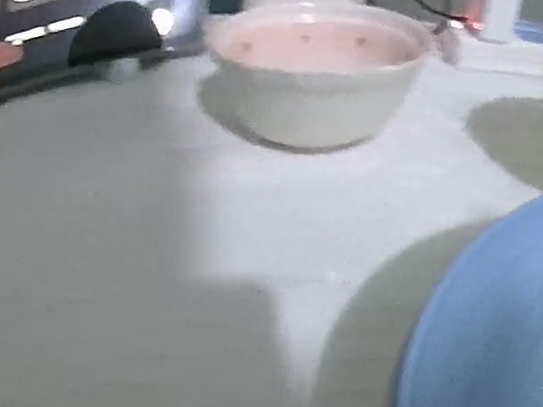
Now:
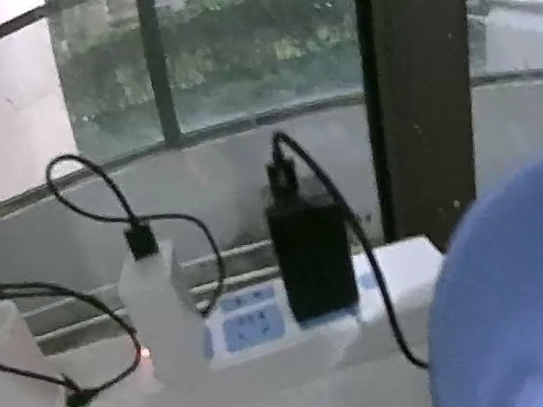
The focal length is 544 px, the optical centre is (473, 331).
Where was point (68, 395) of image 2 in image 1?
hidden
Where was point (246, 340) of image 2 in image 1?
[528, 39]
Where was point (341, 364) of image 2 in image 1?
out of view
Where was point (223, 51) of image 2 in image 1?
out of view
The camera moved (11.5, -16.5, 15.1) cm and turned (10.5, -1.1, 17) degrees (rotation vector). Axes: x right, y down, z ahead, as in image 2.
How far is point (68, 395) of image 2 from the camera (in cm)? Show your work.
In image 1: hidden, so can't triangulate
Estimated depth ≈ 25.7 cm
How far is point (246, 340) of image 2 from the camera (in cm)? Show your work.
In image 1: (528, 39)
Lens distortion: too large to triangulate
Estimated depth ≈ 26.5 cm
